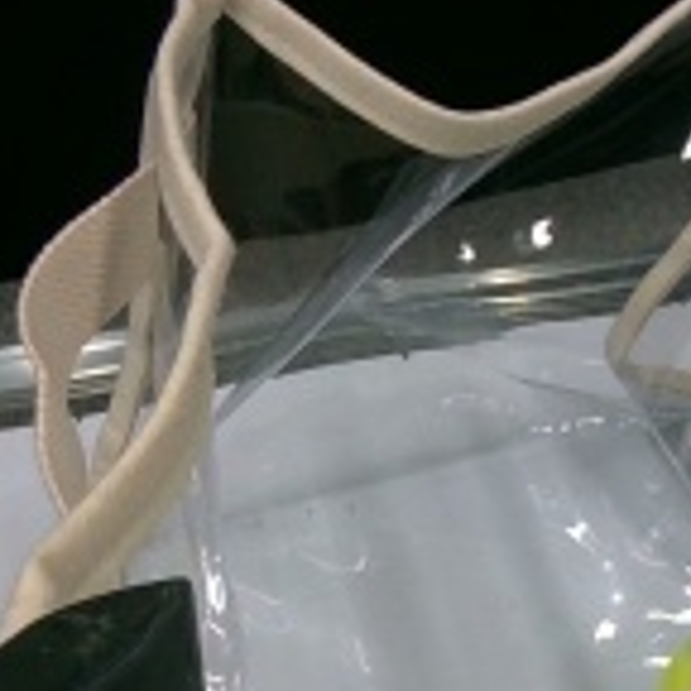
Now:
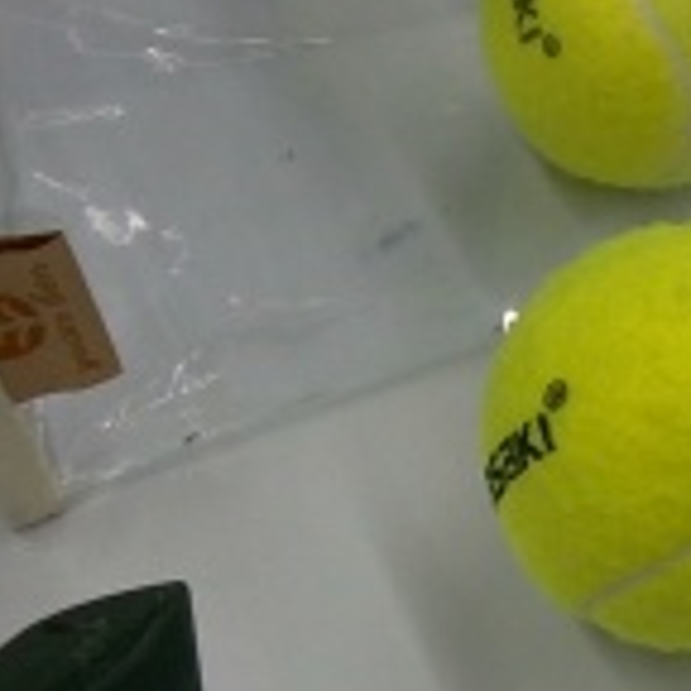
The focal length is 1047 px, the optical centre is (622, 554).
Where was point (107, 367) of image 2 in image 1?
out of view
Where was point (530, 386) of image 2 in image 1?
out of view
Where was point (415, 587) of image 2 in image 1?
out of view
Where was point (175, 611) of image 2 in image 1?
on the gripper
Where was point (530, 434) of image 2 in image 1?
out of view
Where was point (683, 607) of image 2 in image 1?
out of view
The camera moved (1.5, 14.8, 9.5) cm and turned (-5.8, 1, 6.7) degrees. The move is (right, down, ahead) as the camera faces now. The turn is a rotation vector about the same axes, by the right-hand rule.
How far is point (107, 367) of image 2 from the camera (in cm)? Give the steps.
In image 1: out of view, so can't triangulate
Estimated depth: about 17.3 cm
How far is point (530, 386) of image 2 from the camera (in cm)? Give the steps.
In image 1: out of view, so can't triangulate
Estimated depth: about 14.4 cm
